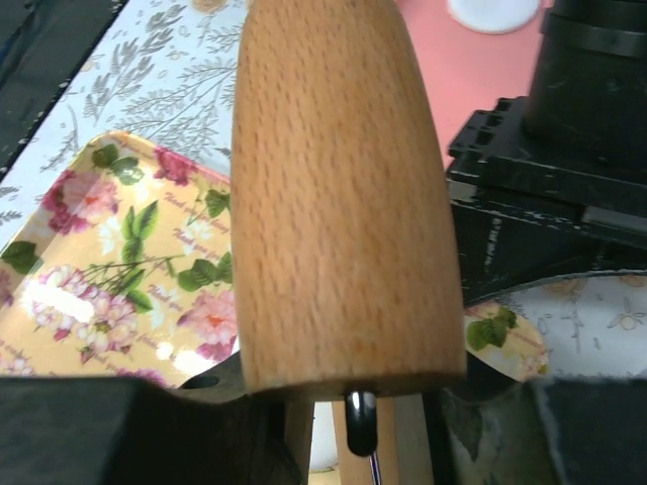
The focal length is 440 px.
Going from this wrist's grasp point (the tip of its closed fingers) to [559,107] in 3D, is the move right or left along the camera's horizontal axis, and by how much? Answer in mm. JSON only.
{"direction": "right", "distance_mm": 64}

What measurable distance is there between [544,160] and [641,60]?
0.118 ft

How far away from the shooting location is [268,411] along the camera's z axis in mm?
66

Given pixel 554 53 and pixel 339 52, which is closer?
pixel 339 52

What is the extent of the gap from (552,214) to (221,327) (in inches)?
6.87

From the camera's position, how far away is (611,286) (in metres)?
0.222

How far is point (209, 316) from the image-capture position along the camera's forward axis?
24.5 centimetres

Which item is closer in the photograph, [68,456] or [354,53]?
[68,456]

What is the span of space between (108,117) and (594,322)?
32.8 centimetres

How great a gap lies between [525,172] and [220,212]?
182 millimetres

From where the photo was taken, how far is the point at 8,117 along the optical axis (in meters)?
0.322

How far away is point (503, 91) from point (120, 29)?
0.280m

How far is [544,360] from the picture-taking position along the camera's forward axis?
0.207m

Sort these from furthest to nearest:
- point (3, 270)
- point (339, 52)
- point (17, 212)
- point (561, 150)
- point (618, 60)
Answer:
point (17, 212) > point (3, 270) > point (561, 150) > point (618, 60) > point (339, 52)

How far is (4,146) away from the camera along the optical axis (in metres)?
0.313

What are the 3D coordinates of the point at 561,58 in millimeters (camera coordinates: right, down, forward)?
(72, -56, 127)

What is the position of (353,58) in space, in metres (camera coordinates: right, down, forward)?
(0.005, -0.029, 0.068)

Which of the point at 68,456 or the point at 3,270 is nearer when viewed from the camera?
the point at 68,456

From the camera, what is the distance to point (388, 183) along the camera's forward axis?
0.061 m

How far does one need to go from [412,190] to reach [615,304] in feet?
0.703

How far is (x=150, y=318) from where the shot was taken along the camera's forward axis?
0.822ft

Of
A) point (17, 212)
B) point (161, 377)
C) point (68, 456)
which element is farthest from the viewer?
point (17, 212)

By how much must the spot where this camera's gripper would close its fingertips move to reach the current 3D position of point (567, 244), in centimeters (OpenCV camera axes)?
(8.5, -1.9, 1.4)

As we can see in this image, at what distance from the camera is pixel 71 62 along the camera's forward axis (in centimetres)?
33.1

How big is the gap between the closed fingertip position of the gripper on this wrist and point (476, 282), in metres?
0.077

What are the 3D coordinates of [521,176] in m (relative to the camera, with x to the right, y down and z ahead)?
(0.064, -0.021, 0.136)

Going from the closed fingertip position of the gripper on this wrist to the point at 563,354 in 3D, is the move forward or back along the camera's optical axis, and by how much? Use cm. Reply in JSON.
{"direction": "forward", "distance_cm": 6.6}
